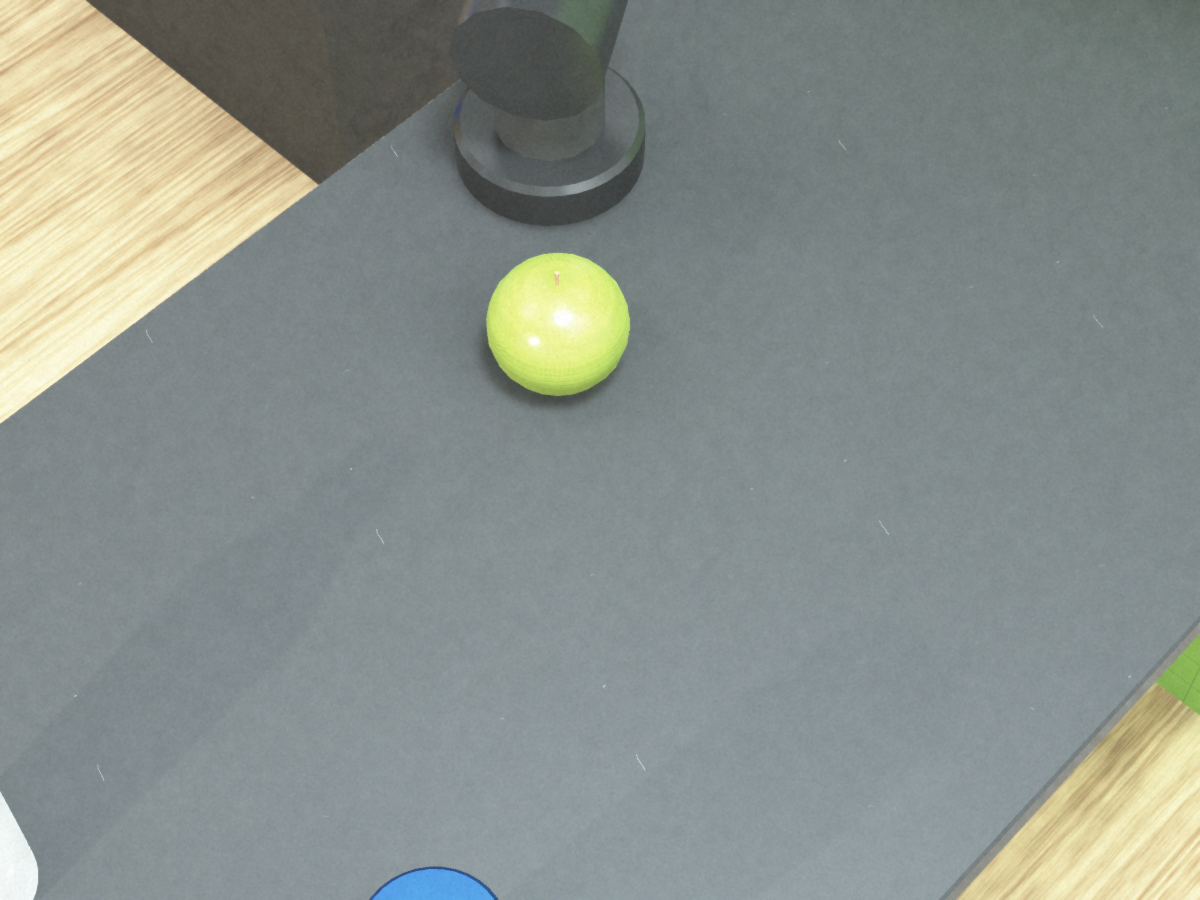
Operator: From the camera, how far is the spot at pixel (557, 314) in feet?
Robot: 4
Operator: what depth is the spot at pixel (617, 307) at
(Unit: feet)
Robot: 4
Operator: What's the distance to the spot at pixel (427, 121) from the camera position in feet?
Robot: 4
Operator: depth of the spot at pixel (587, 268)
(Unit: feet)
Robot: 4
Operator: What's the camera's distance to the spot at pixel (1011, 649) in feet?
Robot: 4
